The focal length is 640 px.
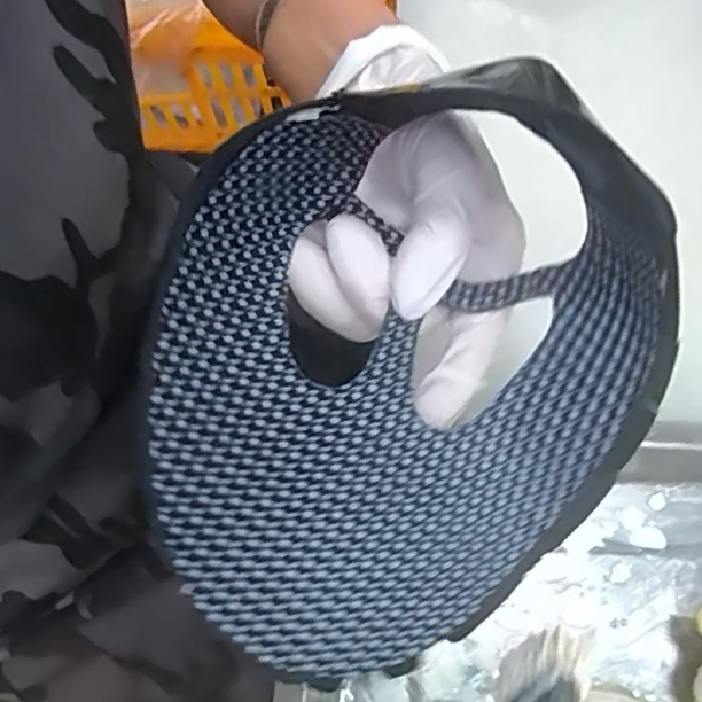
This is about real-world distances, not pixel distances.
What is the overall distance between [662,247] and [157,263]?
25.8cm

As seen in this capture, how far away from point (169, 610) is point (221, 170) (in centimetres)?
29.2

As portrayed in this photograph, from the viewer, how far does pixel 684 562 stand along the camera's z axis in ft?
0.85

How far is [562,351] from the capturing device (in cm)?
20.5

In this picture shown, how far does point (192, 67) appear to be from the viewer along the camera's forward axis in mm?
512

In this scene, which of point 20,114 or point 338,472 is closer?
point 338,472

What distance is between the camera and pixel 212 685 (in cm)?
39.7

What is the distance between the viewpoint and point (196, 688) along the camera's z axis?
0.40m

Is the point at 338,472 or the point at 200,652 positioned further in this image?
the point at 200,652

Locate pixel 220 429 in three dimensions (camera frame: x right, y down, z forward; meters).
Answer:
(-0.037, 0.023, 0.189)

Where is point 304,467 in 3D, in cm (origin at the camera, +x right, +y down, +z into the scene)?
(-1.4, 3.6, 19.6)

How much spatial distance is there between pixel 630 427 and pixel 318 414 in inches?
3.73

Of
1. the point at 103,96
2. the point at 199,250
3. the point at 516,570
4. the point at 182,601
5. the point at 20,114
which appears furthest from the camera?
the point at 182,601

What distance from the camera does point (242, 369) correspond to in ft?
0.64

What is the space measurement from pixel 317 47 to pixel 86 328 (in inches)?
6.12

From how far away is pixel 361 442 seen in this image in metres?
0.20

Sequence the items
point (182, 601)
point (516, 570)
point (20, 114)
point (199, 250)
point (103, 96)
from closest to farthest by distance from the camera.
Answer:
point (199, 250) < point (516, 570) < point (20, 114) < point (103, 96) < point (182, 601)

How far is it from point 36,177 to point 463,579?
0.691ft

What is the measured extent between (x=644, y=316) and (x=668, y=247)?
0.084 feet

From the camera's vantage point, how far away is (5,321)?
0.25m

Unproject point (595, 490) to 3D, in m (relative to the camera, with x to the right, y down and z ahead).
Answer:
(0.076, 0.043, 0.191)

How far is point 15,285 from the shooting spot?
0.25 meters
